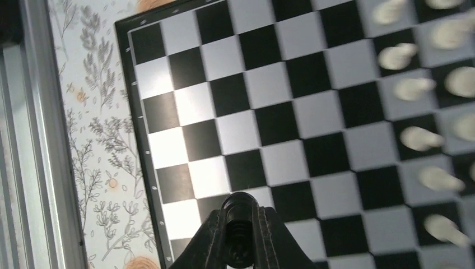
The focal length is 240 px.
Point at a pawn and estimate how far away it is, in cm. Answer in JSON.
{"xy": [395, 57], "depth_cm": 17.0}
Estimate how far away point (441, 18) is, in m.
0.17
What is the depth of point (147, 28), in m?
0.21
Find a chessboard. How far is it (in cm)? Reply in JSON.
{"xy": [273, 117], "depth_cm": 19.1}
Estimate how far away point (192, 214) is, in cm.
20.5
